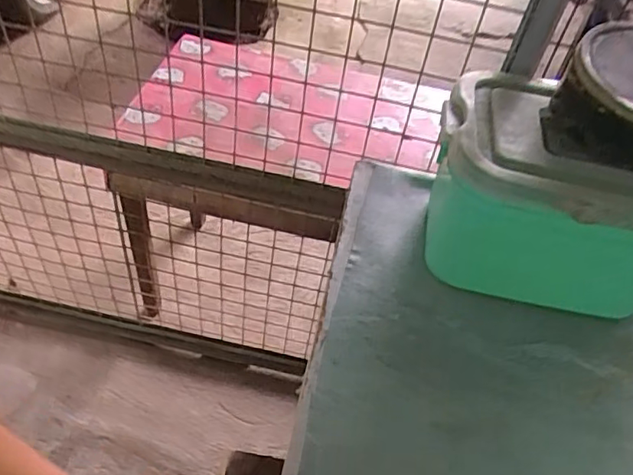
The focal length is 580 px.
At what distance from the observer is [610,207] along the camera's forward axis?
0.663 metres

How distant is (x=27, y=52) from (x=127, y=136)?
222 mm

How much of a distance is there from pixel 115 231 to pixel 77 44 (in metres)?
0.502

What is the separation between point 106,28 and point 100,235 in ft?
1.893

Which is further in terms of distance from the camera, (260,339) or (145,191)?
(260,339)

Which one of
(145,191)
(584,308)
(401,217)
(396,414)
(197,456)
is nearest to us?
(396,414)

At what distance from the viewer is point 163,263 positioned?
1463 mm

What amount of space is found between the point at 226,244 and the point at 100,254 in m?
0.377

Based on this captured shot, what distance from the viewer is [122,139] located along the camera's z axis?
1.157m

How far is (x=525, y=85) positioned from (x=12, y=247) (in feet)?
4.362

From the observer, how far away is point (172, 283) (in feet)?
5.027

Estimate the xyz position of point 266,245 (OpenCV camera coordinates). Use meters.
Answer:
(-0.116, 0.021, 1.326)

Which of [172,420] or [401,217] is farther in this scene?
[172,420]

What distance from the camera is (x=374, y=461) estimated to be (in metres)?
0.645

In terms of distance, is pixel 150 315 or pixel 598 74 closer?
pixel 598 74

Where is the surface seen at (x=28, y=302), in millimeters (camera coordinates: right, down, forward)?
(-896, 201, 1738)

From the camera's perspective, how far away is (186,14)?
1.018 metres

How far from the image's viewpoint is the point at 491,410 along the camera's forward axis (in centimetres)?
70.7

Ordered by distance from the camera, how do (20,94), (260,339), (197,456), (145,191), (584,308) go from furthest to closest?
(260,339) → (197,456) → (145,191) → (20,94) → (584,308)

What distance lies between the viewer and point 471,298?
2.769ft

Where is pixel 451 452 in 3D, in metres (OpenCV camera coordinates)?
(0.159, 0.253, 0.664)

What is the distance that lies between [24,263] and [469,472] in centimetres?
138.2

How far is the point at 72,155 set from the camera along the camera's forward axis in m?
1.225
